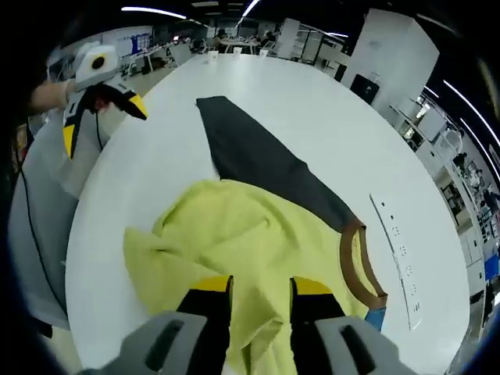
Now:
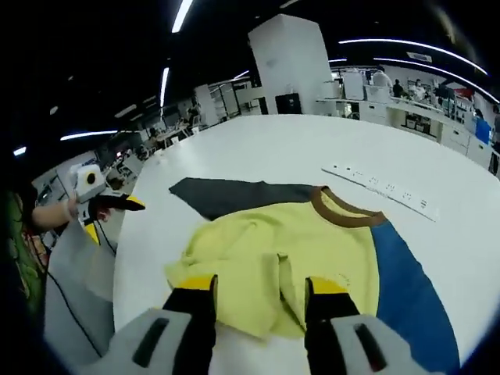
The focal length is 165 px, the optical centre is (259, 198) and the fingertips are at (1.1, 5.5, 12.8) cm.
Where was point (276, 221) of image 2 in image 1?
[294, 236]
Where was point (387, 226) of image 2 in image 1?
[380, 315]
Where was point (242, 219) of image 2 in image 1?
[257, 202]
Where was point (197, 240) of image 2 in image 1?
[188, 197]
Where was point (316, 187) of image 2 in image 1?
[355, 218]
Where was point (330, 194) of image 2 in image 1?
[363, 239]
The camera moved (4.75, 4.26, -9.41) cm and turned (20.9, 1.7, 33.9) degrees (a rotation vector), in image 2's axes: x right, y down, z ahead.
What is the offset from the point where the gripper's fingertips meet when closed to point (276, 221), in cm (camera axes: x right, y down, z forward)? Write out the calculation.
Match in image 1: (294, 236)
Lens distortion: small
Corrected for the turn = (294, 236) rotated by (-20.9, -1.7, -33.9) degrees = (329, 274)
Disparity in x = 329 − 276 = 53 px
Pixels from centre = 329 − 259 = 70 px
Depth = (focal length × move right − pixels from centre × move ahead) / disparity = (165 × 4.75 − 70 × (-9.41)) / 53 = (783.75 − (-658.7)) / 53 = 1442.45 / 53 = 27.2 cm
Right of the camera = (x − centre x) × depth / focal length = (276 − 259) × 27.2 / 165 = 2.8 cm
Down from the camera = (y − centre y) × depth / focal length = (221 − 198) × 27.2 / 165 = 3.8 cm
Offset = (right, down, depth) − fingertips = (2.8, 3.8, 27.2) − (1.1, 5.5, 12.8) = (1.7, -1.7, 14.4) cm
Between the fingers? no
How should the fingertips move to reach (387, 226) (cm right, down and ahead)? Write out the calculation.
Match in image 1: (380, 315)
Lens distortion: too large to triangulate
Depth ≈ 19.4 cm
Right of the camera ≈ 19.7 cm
Down from the camera ≈ 4.4 cm
Offset = (right, down, depth) − fingertips = (19.7, 4.4, 19.4) − (1.1, 5.5, 12.8) = (18.6, -1.1, 6.6) cm
Between the fingers? no
